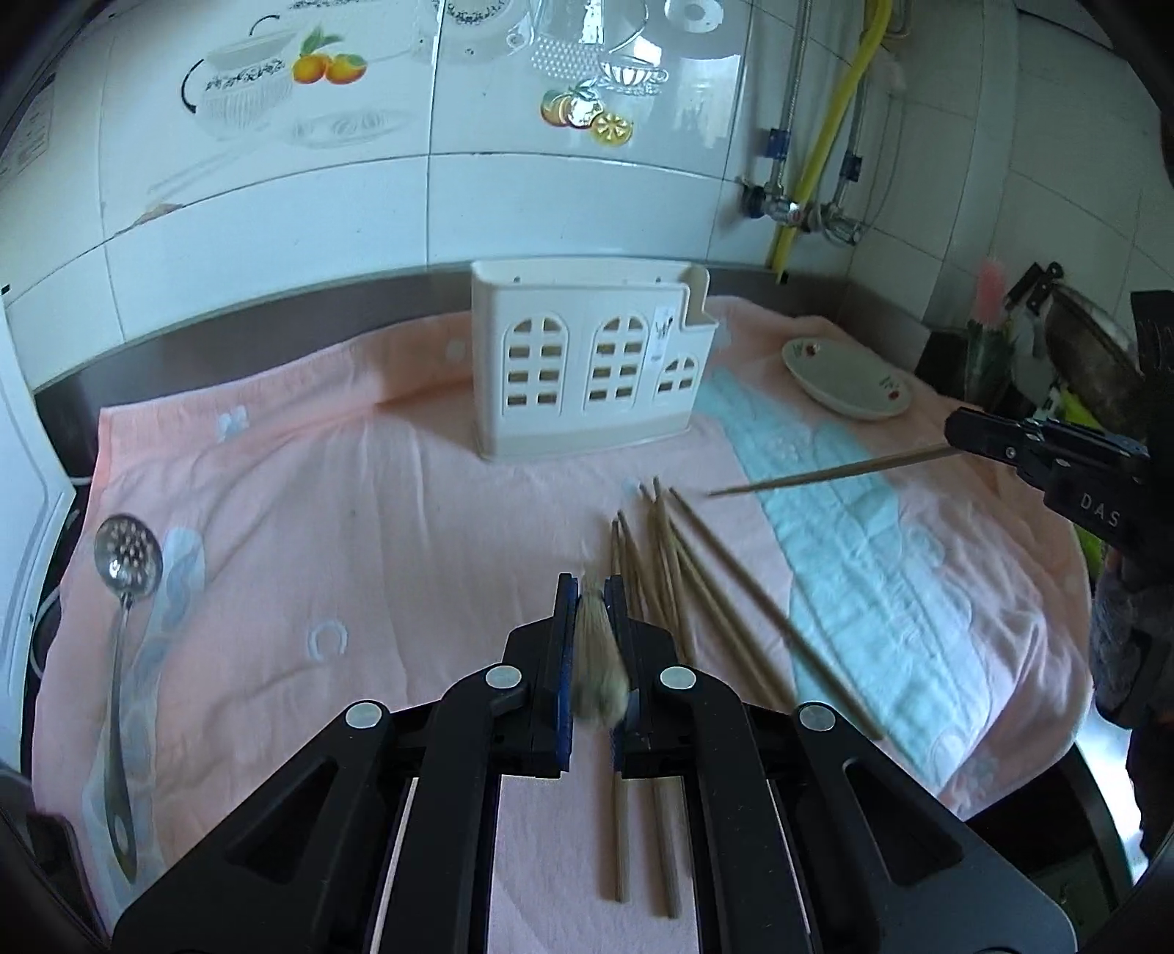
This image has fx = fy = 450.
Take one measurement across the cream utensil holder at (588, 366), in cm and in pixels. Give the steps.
True size ≈ 15.5 cm
Opposite edges: (592, 257), (596, 448)
Apparent size = √((596 - 592)² + (448 - 257)²) = 191 px
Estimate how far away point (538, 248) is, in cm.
41.0
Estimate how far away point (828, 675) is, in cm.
23.3
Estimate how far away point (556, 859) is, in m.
0.148
